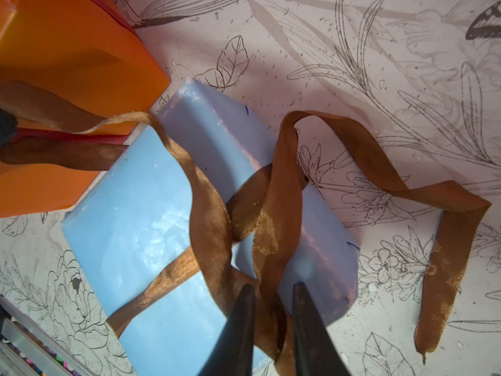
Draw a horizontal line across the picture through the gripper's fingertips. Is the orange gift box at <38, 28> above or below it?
above
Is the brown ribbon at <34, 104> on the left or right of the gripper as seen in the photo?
left
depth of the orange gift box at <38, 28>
about 5.0 in
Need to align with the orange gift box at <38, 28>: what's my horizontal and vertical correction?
5.2 in to the left; 3.7 in up
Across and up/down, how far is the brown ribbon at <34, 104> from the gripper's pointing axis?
4.4 in to the left; 2.5 in up
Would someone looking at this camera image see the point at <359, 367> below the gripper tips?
yes
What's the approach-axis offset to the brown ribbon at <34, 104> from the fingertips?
about 1.8 in
